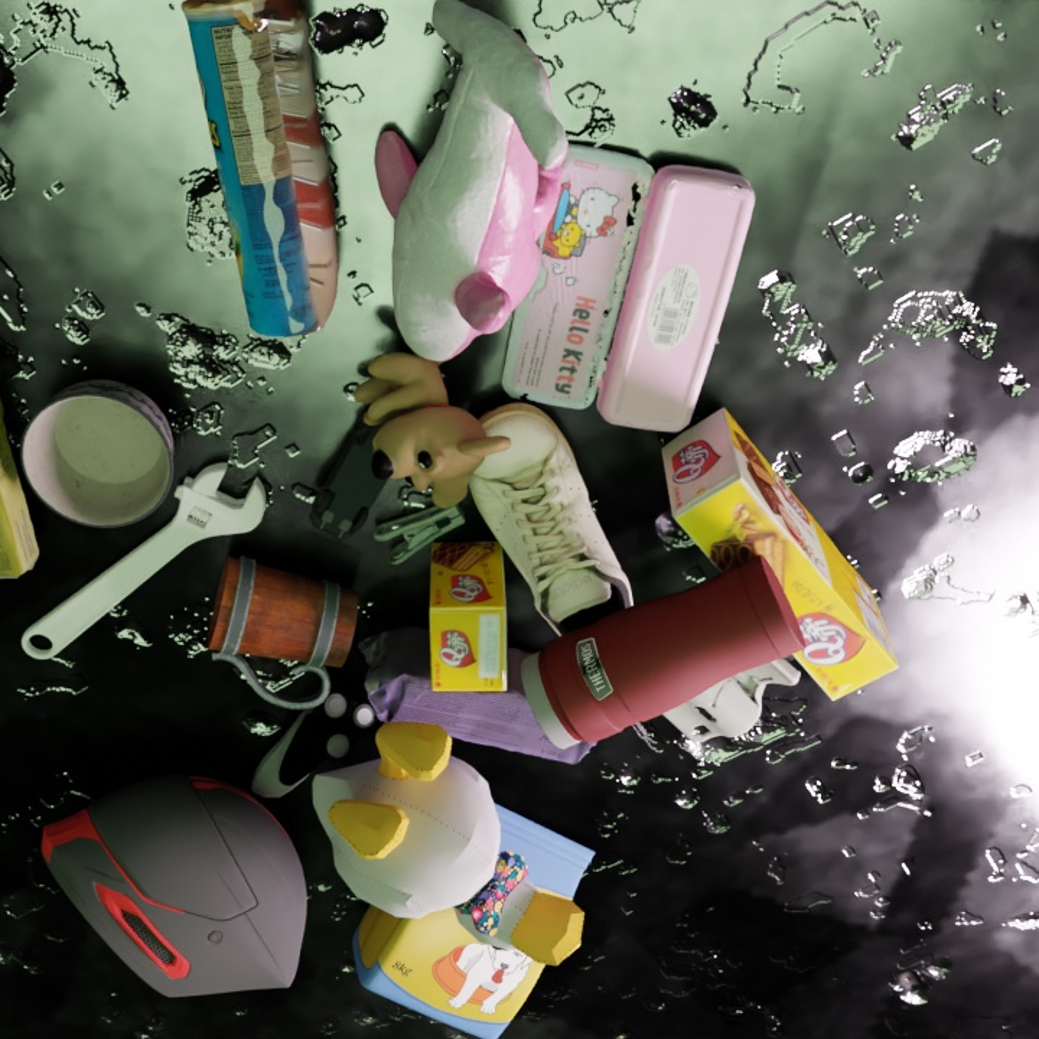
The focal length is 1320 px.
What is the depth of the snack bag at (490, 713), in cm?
113.1
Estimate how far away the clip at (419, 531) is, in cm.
109.2
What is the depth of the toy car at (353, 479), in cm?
105.7
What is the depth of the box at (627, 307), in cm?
98.0
